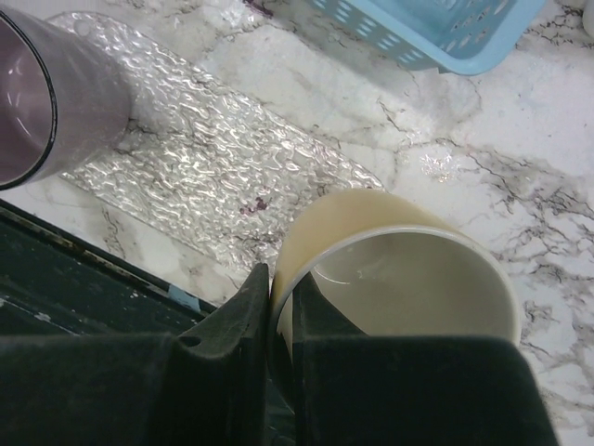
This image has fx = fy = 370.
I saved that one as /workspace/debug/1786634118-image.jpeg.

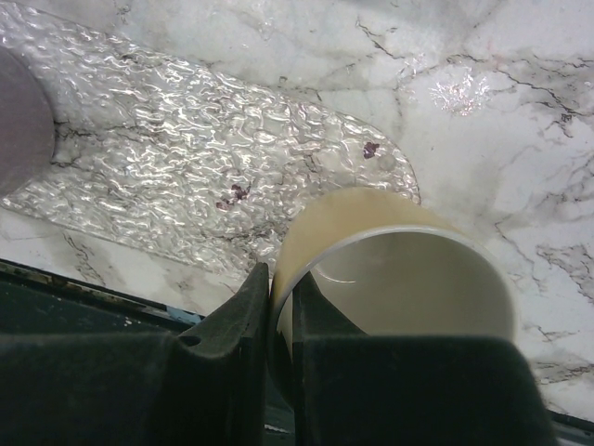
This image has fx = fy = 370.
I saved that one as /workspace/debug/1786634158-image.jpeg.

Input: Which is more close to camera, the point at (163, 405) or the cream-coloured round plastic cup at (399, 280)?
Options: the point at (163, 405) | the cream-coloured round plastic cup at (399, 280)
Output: the point at (163, 405)
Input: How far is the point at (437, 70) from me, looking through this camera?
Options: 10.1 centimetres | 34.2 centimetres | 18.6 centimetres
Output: 18.6 centimetres
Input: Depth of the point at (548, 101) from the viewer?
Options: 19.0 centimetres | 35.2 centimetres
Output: 19.0 centimetres
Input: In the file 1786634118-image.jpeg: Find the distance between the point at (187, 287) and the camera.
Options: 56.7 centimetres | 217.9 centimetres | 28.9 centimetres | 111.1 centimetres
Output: 28.9 centimetres
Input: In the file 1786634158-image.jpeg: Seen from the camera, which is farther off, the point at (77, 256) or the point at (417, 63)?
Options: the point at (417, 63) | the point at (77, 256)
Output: the point at (77, 256)
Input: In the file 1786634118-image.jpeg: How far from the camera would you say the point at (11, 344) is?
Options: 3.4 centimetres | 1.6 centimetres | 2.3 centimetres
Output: 3.4 centimetres
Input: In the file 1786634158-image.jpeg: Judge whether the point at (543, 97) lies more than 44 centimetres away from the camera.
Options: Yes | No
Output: No
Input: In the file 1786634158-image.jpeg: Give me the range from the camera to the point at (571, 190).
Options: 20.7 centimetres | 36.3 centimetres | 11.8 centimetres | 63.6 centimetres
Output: 20.7 centimetres
